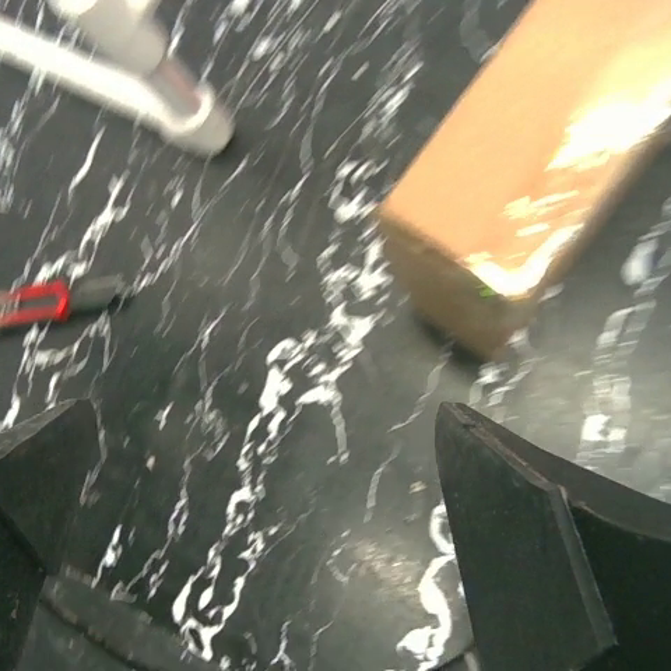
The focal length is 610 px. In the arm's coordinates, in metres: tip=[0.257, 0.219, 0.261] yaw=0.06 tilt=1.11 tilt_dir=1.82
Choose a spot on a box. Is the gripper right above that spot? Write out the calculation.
Box: at (555, 125)
Where the gripper would land: (409, 444)
Offset right in the picture ≈ 0.081 m
Offset up in the picture ≈ 0.098 m
Picture right, in the arm's axes = (cos(yaw), sin(yaw)) = (cos(0.06), sin(0.06)) = (0.998, 0.060)
Picture up, in the arm's axes = (-sin(yaw), cos(yaw)) = (-0.060, 0.998)
Move = offset right * picture right + offset up * picture up = 0.081 * (0.998, 0.060) + 0.098 * (-0.060, 0.998) = (0.075, 0.103) m
Target = tip + move = (0.257, 0.219) + (0.075, 0.103) = (0.332, 0.322) m
Length of the move = sqrt(0.075^2 + 0.103^2) = 0.127 m
Lined up (within 0.02 m)? 0.127 >= 0.02, so no
